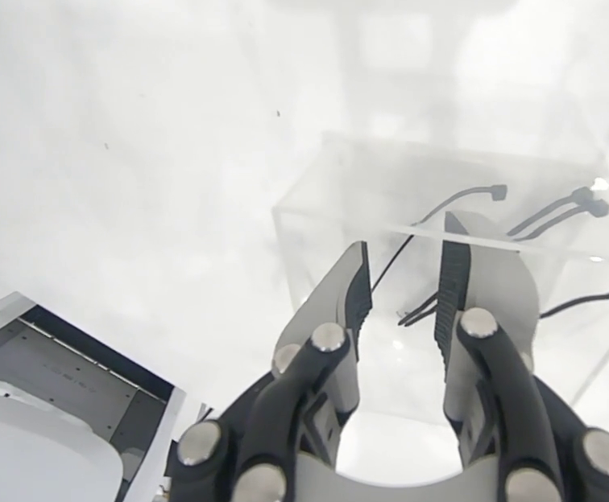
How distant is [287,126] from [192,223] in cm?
7.2

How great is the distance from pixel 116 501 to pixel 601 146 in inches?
18.05

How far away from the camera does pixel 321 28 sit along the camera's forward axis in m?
0.100

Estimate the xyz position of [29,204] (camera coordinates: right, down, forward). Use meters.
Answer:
(-0.121, -0.022, 0.206)

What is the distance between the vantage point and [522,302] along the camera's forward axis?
0.274 ft

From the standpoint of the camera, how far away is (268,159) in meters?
0.137

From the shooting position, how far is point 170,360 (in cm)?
27.3

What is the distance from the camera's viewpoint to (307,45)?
105mm

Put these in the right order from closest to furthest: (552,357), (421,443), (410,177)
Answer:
(410,177) → (552,357) → (421,443)

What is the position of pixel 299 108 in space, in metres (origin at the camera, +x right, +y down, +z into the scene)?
(0.000, -0.046, 0.119)

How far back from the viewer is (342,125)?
0.116 meters

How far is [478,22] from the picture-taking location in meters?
0.081

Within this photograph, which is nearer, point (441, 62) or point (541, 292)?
point (441, 62)

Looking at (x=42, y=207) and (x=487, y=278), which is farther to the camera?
(x=42, y=207)

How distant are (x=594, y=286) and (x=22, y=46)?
0.706ft

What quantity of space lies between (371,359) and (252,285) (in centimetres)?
7.3

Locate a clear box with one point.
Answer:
(578, 254)

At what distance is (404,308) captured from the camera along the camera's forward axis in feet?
0.517
